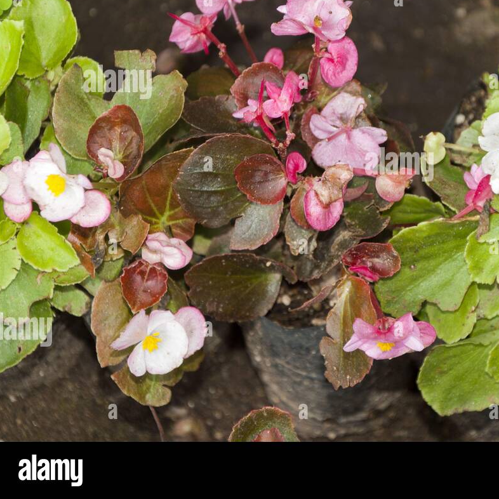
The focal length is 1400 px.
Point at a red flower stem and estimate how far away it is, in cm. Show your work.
Position in the image: (242, 33)
Edges: (228, 1), (255, 62)
Size in the image = sqrt((255 - 228)^2 + (62 - 1)^2) = 67 px
True size: about 4.0 cm
Distance from the camera = focal length * true size / size in the image = 1400 * 4.0 / 67 = 83.6 cm
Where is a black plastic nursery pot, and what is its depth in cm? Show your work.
Position in the image: (316, 393)
Edges: (245, 344), (407, 431)
Size in the image = sqrt((407 - 245)^2 + (431 - 344)^2) = 184 px
True size: about 12.7 cm
Distance from the camera = focal length * true size / size in the image = 1400 * 12.7 / 184 = 96.6 cm
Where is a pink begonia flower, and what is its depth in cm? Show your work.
Position in the image: (162, 339)
Edges: (117, 350), (206, 323)
Size in the image = sqrt((206 - 117)^2 + (350 - 323)^2) = 93 px
True size: about 5.4 cm
Distance from the camera = focal length * true size / size in the image = 1400 * 5.4 / 93 = 81.3 cm
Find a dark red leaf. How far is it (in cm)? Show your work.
Position in the image: (261, 178)
Edges: (242, 161), (283, 197)
Size in the image = sqrt((283 - 242)^2 + (197 - 161)^2) = 55 px
True size: about 3.2 cm
Distance from the camera = focal length * true size / size in the image = 1400 * 3.2 / 55 = 81.5 cm
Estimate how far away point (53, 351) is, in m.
1.00
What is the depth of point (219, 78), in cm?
89.8
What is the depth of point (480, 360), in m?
0.86
